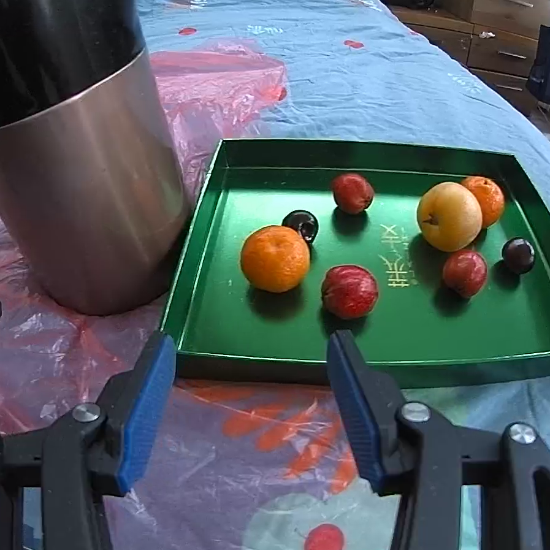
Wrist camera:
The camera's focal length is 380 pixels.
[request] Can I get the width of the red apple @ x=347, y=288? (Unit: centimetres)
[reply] about 3.5 cm
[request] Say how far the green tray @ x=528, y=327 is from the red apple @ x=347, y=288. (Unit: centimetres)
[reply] about 14.8 cm
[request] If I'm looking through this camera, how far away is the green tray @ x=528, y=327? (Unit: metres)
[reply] about 0.214 m
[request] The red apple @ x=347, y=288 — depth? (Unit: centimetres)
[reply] about 22.1 cm
